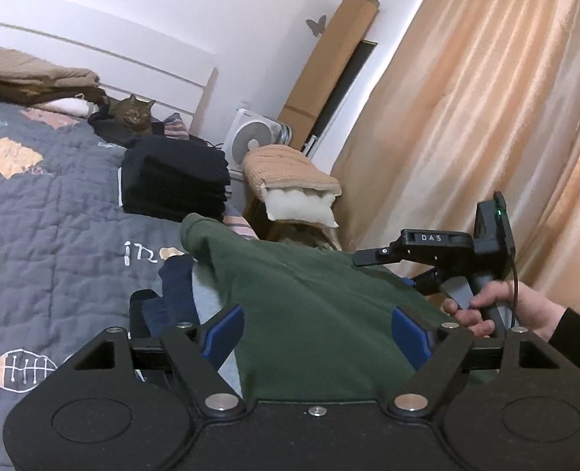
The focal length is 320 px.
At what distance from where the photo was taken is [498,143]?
0.971 metres

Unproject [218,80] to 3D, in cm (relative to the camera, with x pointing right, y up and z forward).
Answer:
(-43.3, 89.4, 169.5)

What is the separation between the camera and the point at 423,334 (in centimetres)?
10.0

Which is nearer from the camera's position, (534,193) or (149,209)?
(149,209)

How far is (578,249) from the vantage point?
2.303 feet

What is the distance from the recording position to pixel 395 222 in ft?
4.235

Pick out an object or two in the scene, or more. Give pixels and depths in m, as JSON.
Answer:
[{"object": "bed", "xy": [50, 223], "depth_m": 0.452}]

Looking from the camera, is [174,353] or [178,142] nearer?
[174,353]

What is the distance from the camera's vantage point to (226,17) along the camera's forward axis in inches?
59.17

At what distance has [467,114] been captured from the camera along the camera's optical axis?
1.076m

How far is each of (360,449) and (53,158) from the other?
3.079 feet

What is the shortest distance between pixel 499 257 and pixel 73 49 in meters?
1.787

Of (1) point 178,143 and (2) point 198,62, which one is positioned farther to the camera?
(2) point 198,62

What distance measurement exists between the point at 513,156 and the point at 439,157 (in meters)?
0.325

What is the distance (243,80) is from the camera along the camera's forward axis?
5.829 feet

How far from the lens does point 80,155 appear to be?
784mm

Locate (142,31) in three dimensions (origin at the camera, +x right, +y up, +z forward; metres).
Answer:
(-0.781, 1.032, 1.281)

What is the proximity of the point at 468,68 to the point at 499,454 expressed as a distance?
4.695 ft
